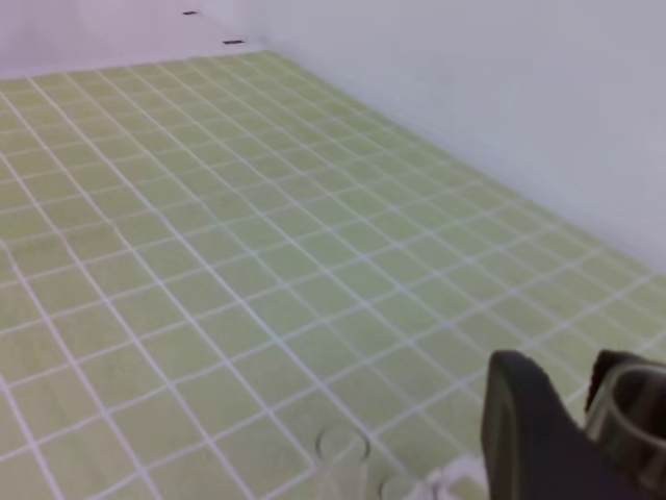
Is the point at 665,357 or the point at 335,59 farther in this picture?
the point at 335,59

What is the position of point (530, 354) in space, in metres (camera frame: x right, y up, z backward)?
(0.146, -0.061, -0.446)

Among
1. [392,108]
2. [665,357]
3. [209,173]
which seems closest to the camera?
[665,357]

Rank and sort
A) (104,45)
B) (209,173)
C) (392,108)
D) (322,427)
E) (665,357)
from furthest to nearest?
(104,45), (392,108), (209,173), (665,357), (322,427)

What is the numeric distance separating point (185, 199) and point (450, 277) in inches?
9.34

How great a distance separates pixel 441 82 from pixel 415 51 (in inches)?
1.98

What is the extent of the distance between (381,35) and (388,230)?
0.31m

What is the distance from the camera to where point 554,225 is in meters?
0.60

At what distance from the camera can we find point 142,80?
2.508ft

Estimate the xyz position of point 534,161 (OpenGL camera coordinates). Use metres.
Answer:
(0.211, 0.106, -0.633)

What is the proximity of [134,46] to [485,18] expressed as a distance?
507mm

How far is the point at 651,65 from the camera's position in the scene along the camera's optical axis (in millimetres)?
517

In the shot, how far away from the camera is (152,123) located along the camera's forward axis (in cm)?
67.3

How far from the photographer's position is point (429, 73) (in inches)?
27.83

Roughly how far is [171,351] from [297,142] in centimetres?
34.5

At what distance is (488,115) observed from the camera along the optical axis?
0.66m

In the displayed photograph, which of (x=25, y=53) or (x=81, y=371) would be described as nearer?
(x=81, y=371)

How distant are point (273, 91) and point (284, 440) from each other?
54.2 cm

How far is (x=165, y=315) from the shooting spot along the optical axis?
0.43 metres

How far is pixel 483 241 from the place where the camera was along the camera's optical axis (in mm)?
565

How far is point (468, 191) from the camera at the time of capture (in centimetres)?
64.2

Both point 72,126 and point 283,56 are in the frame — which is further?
point 283,56

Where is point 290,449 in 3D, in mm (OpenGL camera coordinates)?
(-17, -101, -353)
